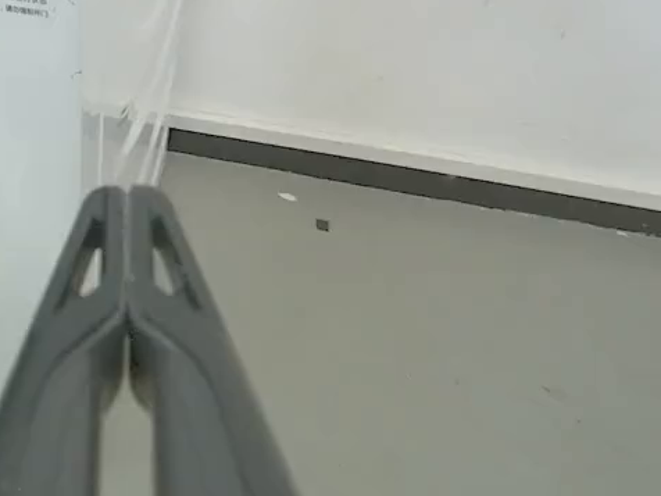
Checking pixel column 435, row 489 against pixel column 417, row 275, the farther from the camera turns out to be pixel column 417, row 275.
The actual distance between pixel column 583, row 13 and pixel column 317, row 338 is close to 478 millimetres.
The depth at pixel column 583, row 13 is 864 millimetres.
Comparing how far pixel column 364, row 197 and pixel column 18, row 282 are from the camera, the nearer is pixel column 18, row 282.
